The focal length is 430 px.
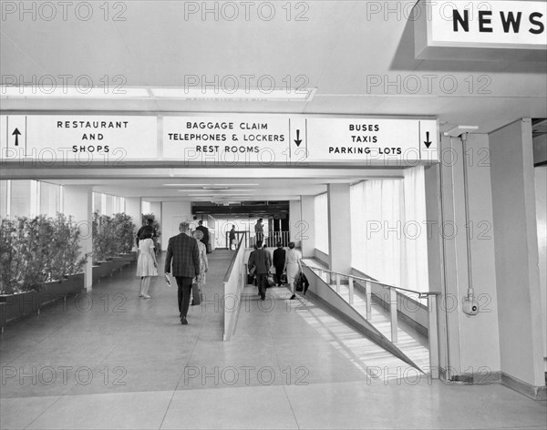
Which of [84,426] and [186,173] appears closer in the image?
[84,426]

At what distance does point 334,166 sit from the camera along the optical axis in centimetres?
387

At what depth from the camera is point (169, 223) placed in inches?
841

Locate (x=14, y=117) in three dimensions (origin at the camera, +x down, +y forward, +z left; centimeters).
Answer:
(-81, 359, 215)

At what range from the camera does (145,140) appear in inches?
145

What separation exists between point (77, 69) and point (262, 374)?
141 inches

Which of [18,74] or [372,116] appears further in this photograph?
[372,116]

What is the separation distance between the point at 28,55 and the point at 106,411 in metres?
3.01

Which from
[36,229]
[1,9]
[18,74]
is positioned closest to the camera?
[1,9]

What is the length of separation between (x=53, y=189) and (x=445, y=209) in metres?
11.0

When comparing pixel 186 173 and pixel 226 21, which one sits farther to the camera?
pixel 186 173

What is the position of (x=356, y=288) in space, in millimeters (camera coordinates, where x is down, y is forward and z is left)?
(1315, 7770, -1495)

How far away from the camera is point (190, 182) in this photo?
436 inches

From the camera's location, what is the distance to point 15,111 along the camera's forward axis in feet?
12.2

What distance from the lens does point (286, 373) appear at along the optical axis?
4.93 meters

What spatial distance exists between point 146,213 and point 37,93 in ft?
62.3

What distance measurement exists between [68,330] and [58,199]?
7.00 m

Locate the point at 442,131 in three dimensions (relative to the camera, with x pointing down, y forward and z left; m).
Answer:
(-0.93, 4.82, -1.88)

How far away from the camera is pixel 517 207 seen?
452 cm

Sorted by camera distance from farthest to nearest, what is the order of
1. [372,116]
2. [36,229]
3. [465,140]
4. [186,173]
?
[36,229]
[186,173]
[465,140]
[372,116]

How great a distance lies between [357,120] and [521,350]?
2904 millimetres

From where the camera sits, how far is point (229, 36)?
259 cm

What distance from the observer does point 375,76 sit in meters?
3.29
